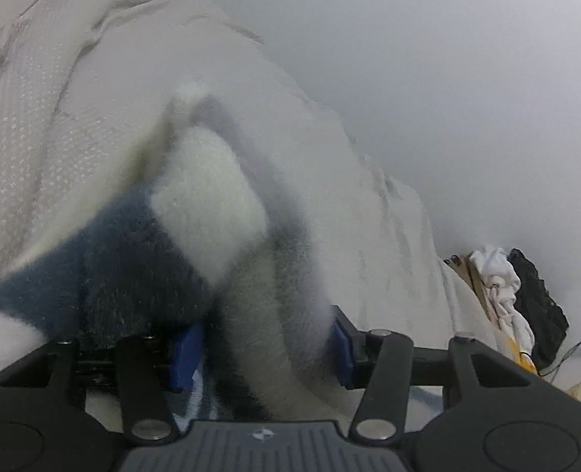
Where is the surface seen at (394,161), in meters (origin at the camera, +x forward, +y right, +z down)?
(1.103, 0.313, -0.223)

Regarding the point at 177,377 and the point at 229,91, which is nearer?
the point at 177,377

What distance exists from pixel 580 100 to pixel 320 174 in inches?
37.11

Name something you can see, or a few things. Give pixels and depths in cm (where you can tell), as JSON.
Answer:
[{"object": "white wall", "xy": [469, 61], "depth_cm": 89.9}, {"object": "fluffy garment", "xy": [209, 213]}]

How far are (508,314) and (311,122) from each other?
833 mm

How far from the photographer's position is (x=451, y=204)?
1117 millimetres

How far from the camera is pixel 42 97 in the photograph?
217mm

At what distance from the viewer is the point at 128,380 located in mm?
76

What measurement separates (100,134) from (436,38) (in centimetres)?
96.2

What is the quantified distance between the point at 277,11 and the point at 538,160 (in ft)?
2.95

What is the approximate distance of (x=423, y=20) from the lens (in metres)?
0.89

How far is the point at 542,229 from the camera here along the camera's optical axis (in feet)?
3.49

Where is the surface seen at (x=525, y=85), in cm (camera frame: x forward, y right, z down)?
(87.5, 67.7, -42.8)

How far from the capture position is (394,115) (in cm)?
103.8

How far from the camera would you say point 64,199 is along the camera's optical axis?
21.4 cm

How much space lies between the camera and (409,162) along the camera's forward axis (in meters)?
1.09

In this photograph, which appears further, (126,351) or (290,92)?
(290,92)

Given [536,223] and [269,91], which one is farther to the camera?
[536,223]
